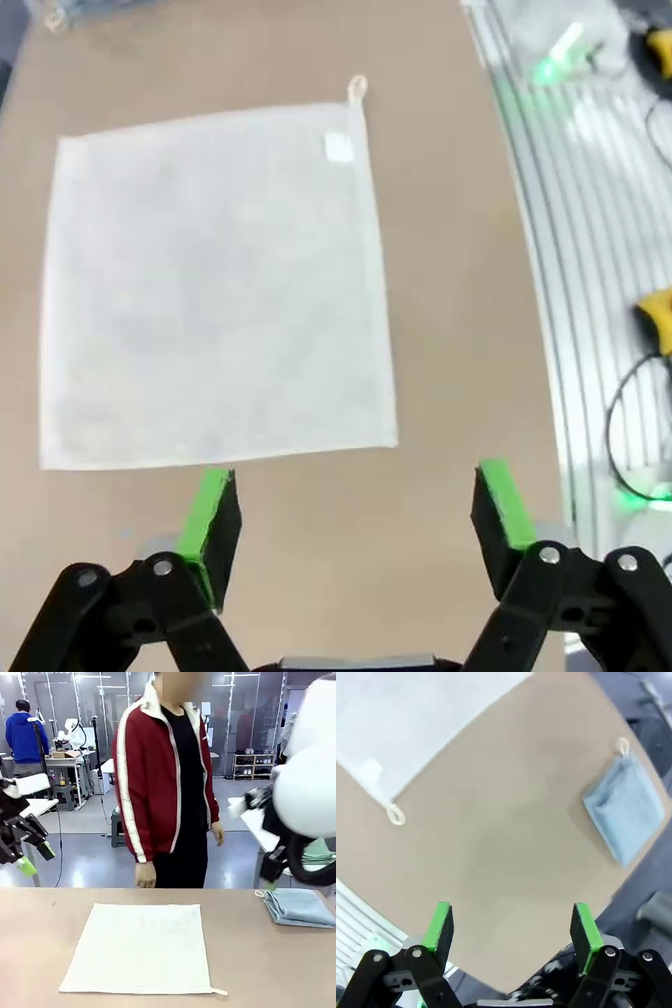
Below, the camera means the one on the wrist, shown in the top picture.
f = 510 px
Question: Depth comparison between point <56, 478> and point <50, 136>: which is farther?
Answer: point <50, 136>

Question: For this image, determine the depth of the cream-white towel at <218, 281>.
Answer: 46.4 cm

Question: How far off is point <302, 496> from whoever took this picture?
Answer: 42.7 cm

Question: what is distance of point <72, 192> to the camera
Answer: 48.1 cm

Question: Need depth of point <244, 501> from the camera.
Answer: 42.5 cm

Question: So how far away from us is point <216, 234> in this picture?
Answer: 47.3 cm

